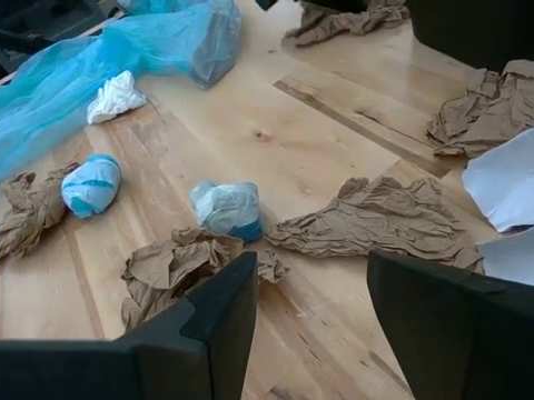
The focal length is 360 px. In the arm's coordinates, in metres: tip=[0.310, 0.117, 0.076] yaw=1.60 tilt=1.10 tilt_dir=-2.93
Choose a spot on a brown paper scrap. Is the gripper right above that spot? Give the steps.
Brown paper scrap: at (515, 100)
Spot straight below the gripper: (363, 353)
Gap right in the picture ≈ 0.115 m
Gap up in the picture ≈ 0.132 m
Picture right, in the arm's axes = (cos(yaw), sin(yaw)) = (cos(1.60), sin(1.60)) = (-0.029, 1.000)
Picture up, in the arm's axes = (-sin(yaw), cos(yaw)) = (-1.000, -0.029)
Move = gap right × picture right + gap up × picture up = 0.115 × (-0.029, 1.000) + 0.132 × (-1.000, -0.029) = (-0.135, 0.111) m
Target = tip + move = (0.310, 0.117) + (-0.135, 0.111) = (0.175, 0.228) m
Length of the move = √((-0.135)² + 0.111²) = 0.175 m
Lined up (within 0.02 m)? 0.175 ≥ 0.02, so no
